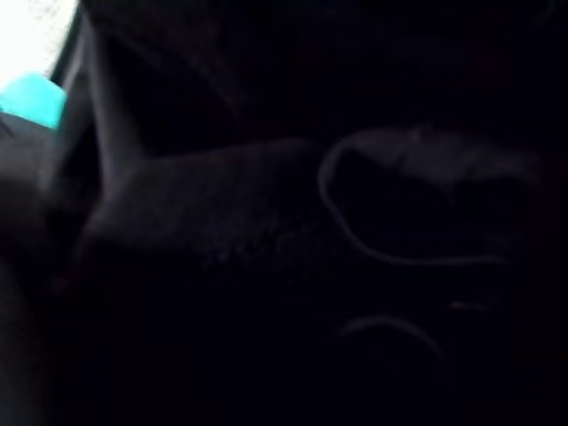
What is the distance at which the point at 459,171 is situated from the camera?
2.46 inches

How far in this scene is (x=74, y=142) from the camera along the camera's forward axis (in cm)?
7.7

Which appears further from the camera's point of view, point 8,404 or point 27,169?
point 27,169

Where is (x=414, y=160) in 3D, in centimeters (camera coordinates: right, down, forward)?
(2.8, -1.6, 6.3)

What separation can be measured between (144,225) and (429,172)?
6.6 cm

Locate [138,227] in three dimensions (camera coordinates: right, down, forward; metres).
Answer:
(-0.035, 0.000, 0.063)

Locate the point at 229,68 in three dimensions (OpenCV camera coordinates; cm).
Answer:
(-1.5, -3.9, 6.8)

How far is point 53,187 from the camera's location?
78mm

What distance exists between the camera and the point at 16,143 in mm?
91

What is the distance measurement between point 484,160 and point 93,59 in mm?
94

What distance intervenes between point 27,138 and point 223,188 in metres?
0.083

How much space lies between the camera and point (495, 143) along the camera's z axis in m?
0.062

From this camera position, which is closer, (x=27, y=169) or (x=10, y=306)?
(x=10, y=306)

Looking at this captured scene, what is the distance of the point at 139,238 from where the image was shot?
0.208 feet

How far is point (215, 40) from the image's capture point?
6.7 cm

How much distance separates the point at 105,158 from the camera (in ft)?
0.211

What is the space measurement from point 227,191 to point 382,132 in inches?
1.49

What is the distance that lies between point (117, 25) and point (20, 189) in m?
0.053

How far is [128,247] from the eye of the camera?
6.4cm
